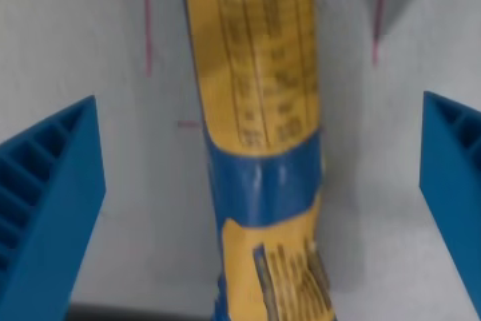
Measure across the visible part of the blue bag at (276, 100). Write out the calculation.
Physical size ≈ 3.1 cm
Edge pixels: (202, 108), (319, 97)
Size in pixels = √((319 - 202)² + (108 - 97)²) = 118 px
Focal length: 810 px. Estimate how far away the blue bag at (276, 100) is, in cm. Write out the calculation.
Depth = focal length × physical size / size in pixels = 810 × 3.1 / 118 = 21.3 cm
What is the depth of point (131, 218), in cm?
25.5
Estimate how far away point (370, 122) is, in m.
0.242
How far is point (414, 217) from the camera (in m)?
0.256
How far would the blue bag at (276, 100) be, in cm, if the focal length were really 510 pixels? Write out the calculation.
Depth = focal length × physical size / size in pixels = 510 × 3.1 / 118 = 13.4 cm
